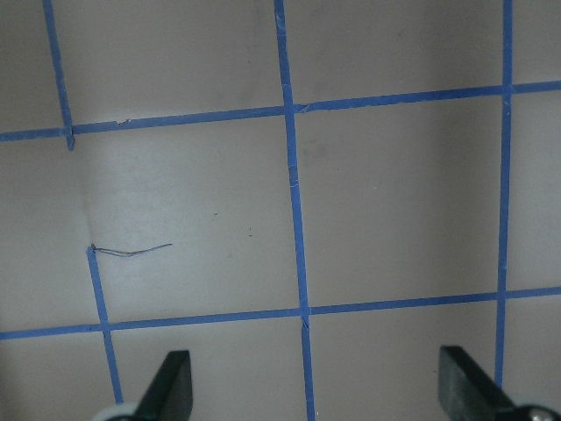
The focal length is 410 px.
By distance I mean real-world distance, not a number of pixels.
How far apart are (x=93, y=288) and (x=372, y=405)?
37.9cm

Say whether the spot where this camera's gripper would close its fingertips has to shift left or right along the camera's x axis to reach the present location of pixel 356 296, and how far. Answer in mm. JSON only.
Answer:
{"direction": "right", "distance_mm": 78}

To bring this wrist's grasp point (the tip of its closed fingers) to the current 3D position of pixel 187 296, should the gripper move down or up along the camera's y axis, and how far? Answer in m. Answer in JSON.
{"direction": "down", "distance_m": 0.047}

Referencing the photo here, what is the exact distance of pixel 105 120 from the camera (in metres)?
0.45

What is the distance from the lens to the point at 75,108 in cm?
44.8

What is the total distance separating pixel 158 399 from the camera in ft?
0.37

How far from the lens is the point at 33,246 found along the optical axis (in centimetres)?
48.1

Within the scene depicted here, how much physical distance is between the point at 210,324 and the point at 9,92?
0.35 meters

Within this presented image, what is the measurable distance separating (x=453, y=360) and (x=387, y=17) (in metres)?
0.39

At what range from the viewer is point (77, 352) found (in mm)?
510

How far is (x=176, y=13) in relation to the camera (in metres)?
0.43

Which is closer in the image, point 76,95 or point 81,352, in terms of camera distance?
point 76,95

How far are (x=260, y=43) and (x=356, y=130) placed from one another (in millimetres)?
139

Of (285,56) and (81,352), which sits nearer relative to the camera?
(285,56)

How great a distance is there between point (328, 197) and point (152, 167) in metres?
0.20

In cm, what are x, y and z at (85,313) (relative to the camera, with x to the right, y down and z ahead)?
(-24.1, 12.6, 49.9)

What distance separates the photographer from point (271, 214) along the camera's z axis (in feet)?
1.55

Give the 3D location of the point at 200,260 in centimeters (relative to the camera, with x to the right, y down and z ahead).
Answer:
(-9.7, 5.9, 48.4)

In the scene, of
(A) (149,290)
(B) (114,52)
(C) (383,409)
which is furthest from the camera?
(C) (383,409)

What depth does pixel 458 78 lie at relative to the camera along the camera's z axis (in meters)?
0.44

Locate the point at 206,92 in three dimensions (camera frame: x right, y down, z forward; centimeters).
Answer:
(-8.3, -12.9, 44.5)

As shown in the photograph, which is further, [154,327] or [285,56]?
[154,327]

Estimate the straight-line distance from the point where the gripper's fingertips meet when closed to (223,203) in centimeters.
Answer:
32.7

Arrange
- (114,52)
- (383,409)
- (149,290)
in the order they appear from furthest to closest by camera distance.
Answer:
1. (383,409)
2. (149,290)
3. (114,52)

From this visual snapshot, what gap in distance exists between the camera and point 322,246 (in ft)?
1.58

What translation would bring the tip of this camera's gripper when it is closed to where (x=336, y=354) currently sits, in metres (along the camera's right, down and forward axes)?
(0.055, 0.122, 0.349)

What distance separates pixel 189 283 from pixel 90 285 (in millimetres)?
120
